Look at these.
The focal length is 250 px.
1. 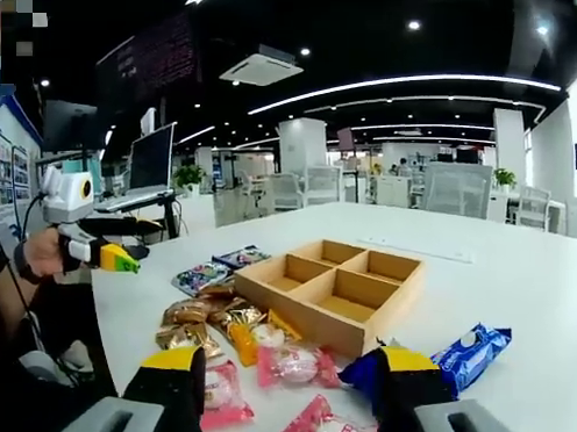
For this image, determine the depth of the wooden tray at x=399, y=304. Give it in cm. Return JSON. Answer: {"answer_cm": 26}
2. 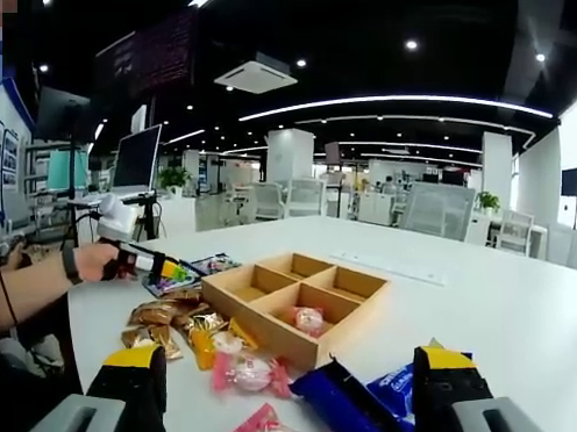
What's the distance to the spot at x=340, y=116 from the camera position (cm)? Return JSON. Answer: {"answer_cm": 521}
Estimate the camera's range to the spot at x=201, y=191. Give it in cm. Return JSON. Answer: {"answer_cm": 557}
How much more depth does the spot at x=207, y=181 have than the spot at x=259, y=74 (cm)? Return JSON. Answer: {"answer_cm": 254}
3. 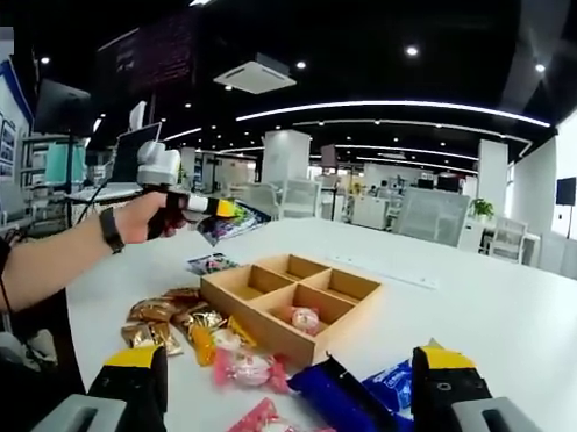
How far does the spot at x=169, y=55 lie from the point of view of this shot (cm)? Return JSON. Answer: {"answer_cm": 66}
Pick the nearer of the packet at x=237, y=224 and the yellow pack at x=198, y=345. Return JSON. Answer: {"answer": "yellow pack"}
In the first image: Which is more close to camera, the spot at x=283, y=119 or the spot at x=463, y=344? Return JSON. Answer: {"answer": "spot at x=463, y=344"}
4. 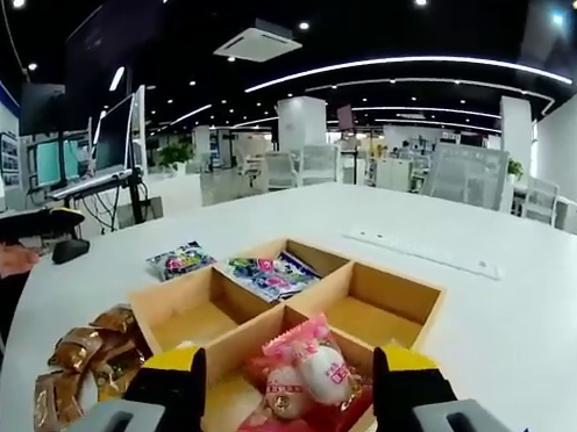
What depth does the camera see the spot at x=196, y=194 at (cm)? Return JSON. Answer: {"answer_cm": 203}
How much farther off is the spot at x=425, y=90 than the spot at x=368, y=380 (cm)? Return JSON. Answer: {"answer_cm": 440}
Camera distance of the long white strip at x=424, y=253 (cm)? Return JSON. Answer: {"answer_cm": 35}
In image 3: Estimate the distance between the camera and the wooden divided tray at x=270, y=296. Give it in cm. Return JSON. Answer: {"answer_cm": 31}
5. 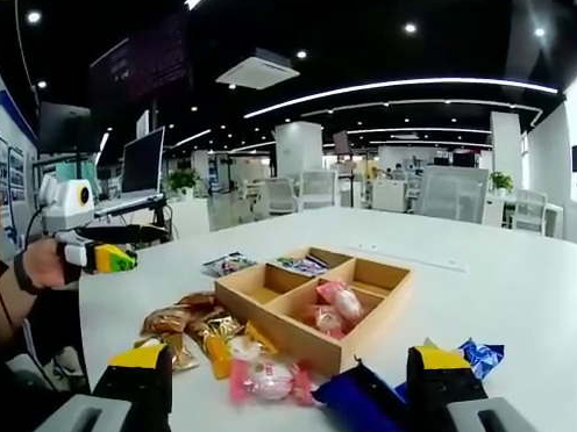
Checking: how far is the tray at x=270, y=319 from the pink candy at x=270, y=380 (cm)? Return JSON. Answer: {"answer_cm": 7}
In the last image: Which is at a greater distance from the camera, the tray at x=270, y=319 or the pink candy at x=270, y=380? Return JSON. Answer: {"answer": "tray"}
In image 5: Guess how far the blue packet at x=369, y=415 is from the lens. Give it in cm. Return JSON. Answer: {"answer_cm": 11}
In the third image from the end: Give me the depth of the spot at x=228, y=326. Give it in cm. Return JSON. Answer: {"answer_cm": 26}
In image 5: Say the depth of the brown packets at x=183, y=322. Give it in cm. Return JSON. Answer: {"answer_cm": 27}
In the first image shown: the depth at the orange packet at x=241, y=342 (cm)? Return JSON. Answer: {"answer_cm": 23}
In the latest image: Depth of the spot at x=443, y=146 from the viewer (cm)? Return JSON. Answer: {"answer_cm": 498}
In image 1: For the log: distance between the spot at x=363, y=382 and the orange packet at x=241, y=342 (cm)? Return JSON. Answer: {"answer_cm": 13}
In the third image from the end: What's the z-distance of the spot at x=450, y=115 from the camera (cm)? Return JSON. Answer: {"answer_cm": 394}
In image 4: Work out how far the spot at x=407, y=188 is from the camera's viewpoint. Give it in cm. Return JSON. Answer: {"answer_cm": 504}
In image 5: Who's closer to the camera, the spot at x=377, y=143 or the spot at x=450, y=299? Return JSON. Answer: {"answer": "spot at x=450, y=299"}
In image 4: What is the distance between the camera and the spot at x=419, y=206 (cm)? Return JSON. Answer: {"answer_cm": 67}
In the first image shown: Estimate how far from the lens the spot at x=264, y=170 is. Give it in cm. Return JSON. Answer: {"answer_cm": 566}
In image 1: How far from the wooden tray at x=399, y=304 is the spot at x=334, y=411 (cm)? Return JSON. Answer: {"answer_cm": 16}
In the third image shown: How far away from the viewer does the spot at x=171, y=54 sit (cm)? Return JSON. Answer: {"answer_cm": 66}
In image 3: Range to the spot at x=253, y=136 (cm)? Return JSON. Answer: {"answer_cm": 560}
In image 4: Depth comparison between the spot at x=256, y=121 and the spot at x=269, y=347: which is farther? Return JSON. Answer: {"answer": "spot at x=256, y=121"}
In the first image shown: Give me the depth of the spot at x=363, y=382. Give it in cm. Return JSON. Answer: {"answer_cm": 15}
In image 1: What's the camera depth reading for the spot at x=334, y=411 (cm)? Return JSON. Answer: {"answer_cm": 15}
